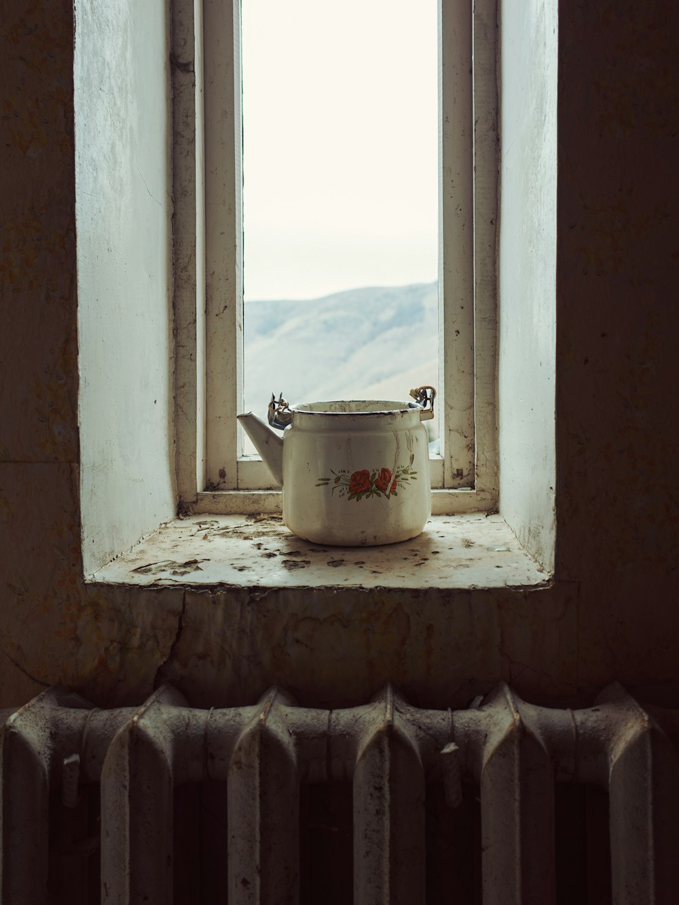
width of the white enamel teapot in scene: 230 millimetres
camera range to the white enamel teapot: 1199 millimetres
